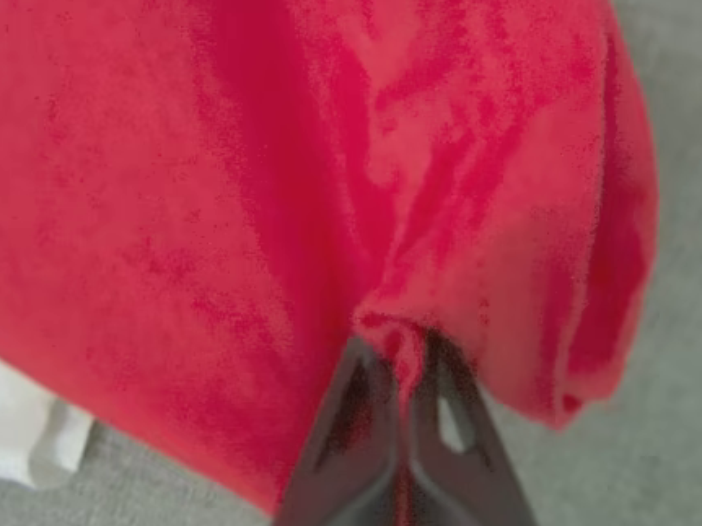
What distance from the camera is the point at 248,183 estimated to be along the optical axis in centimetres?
14.9

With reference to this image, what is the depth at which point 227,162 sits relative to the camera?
0.491 ft

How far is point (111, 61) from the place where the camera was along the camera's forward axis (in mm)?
151

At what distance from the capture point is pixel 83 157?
0.155 metres

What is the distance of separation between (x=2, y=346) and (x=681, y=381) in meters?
0.133

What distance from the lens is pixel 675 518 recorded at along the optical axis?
0.475 ft

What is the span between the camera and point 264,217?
149mm

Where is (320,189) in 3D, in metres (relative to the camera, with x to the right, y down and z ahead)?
(-0.006, -0.014, 0.148)

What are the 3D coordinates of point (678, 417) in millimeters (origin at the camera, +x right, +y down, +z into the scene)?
(60, 28, 141)

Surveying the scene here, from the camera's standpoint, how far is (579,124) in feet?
0.403

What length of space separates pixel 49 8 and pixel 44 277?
5.1cm

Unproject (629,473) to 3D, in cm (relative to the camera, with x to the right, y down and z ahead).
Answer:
(5.2, 3.9, 14.5)

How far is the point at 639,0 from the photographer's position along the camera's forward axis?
0.424ft

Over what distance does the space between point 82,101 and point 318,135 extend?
0.045 meters

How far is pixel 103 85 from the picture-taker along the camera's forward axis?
152mm
